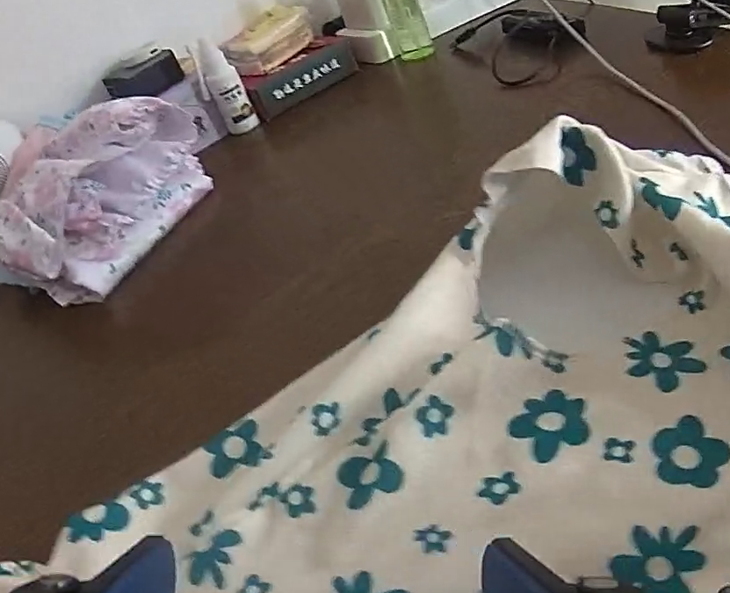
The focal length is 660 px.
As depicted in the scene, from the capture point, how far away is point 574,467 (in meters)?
0.211

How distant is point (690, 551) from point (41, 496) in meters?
0.294

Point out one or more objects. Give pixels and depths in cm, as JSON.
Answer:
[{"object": "brown table", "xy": [243, 252], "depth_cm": 40.3}]

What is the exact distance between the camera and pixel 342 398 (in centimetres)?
23.6

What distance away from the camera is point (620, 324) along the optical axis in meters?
0.252

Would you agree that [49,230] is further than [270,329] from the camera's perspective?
Yes

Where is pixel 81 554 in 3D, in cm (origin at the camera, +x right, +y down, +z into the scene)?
(-11.2, 9.9, 22.4)

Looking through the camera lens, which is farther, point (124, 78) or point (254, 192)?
point (124, 78)

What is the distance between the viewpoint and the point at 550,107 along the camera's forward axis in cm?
43.2

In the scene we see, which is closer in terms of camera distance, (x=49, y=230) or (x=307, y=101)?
(x=49, y=230)

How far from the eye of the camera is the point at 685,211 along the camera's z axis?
24.2 centimetres

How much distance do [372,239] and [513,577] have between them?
0.881 feet

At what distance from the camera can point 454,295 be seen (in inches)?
10.44

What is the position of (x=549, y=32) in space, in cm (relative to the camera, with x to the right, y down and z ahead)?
(16.0, -23.4, 52.2)

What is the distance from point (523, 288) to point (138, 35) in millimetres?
487

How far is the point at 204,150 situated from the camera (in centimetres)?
56.9

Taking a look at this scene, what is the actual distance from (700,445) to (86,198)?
1.287ft

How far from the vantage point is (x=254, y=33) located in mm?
596
